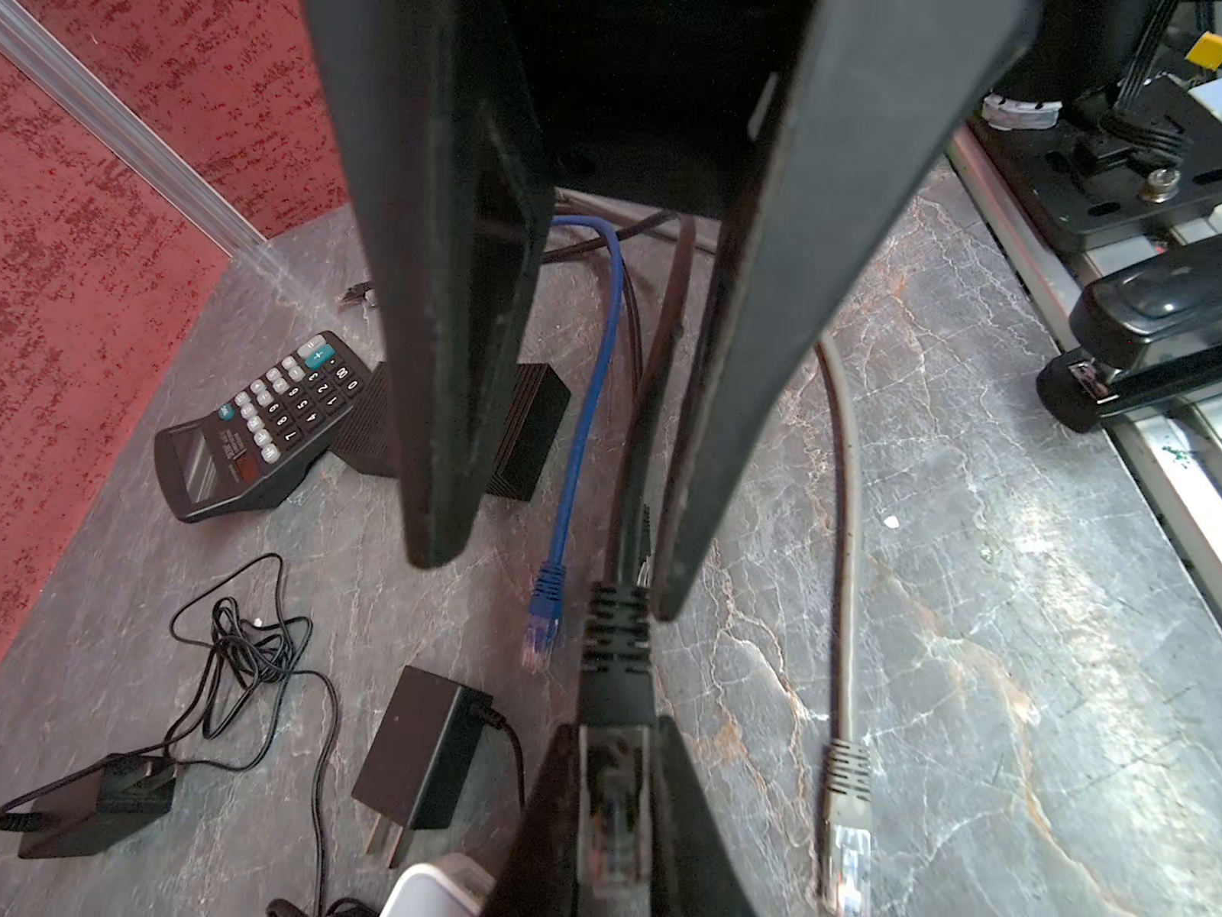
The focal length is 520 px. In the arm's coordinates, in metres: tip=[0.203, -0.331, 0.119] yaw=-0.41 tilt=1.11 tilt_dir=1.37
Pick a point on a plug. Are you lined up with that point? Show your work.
Plug: pixel (614, 682)
Going straight down, the gripper lands at: (736, 791)
Offset right in the image ≈ 0.006 m (measured parallel to the ground, though from here the point appears left of the landing spot)
Offset up in the image ≈ 0.008 m
Image right, in the arm's axes = (cos(yaw), sin(yaw)) = (cos(-0.41), sin(-0.41)) = (0.917, -0.399)
Image up, in the arm's axes = (-sin(yaw), cos(yaw)) = (0.399, 0.917)
Move = offset right * image right + offset up * image up = 0.006 * (0.917, -0.399) + 0.008 * (0.399, 0.917) = (0.009, 0.005) m
New position = tip + move = (0.203, -0.331) + (0.009, 0.005) = (0.212, -0.326) m
Distance to move = sqrt(0.009^2 + 0.005^2) = 0.010 m
Lined up (within 0.02 m)? 0.010 < 0.02, so yes
